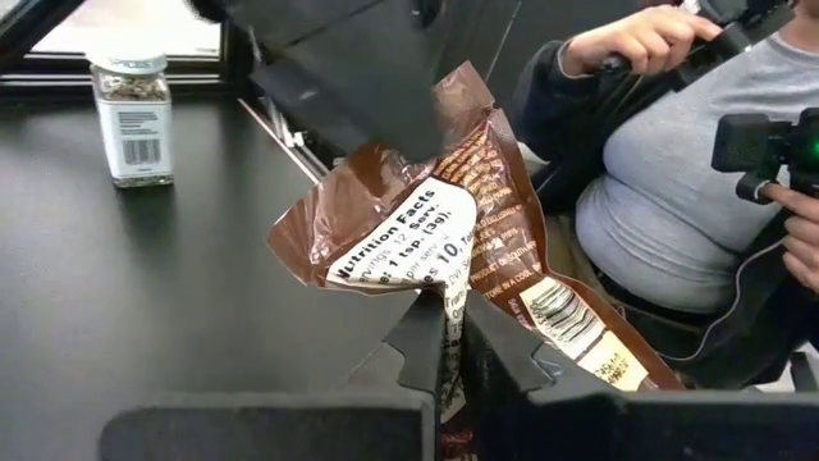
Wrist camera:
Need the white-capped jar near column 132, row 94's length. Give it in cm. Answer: 10.0 centimeters
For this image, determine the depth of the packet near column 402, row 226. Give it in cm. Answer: 9.8 centimeters
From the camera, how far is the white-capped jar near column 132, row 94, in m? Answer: 0.282 meters
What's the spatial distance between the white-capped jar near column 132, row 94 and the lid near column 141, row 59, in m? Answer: 0.024 meters
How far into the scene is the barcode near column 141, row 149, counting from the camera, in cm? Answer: 30.7 centimeters
